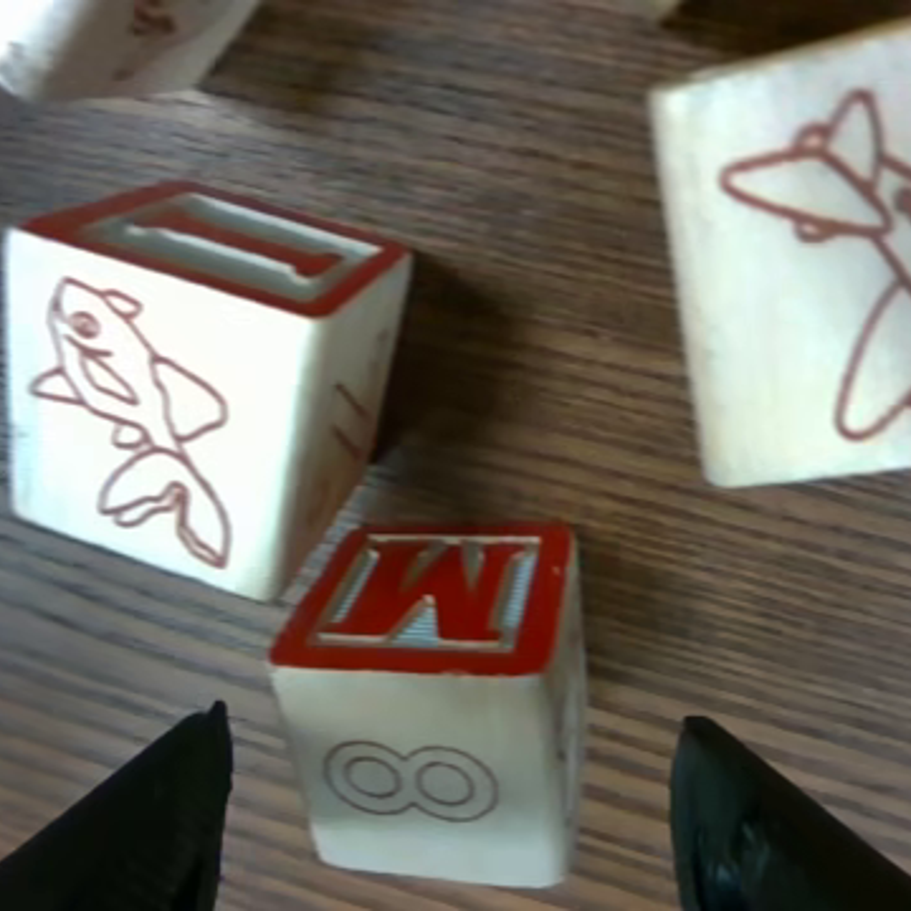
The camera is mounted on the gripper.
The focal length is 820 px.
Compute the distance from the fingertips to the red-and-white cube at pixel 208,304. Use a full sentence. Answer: The gap from the gripper tips to the red-and-white cube at pixel 208,304 is around 5.8 centimetres.
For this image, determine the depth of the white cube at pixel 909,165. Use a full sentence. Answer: The z-distance from the camera to the white cube at pixel 909,165 is 5.2 centimetres.
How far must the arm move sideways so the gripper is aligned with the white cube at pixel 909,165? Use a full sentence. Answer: Taken left-right from the claw, the white cube at pixel 909,165 is located 3.0 centimetres to the right.
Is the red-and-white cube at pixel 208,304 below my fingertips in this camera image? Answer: No.
